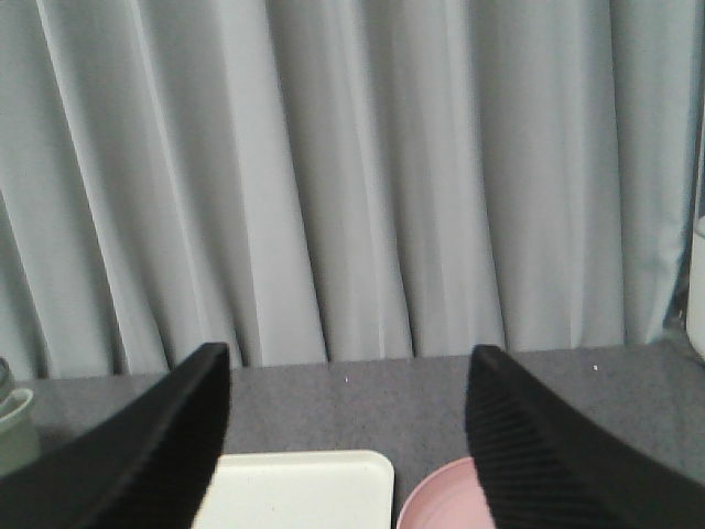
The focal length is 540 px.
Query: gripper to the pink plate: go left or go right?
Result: Right.
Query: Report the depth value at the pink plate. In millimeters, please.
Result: 495 mm.
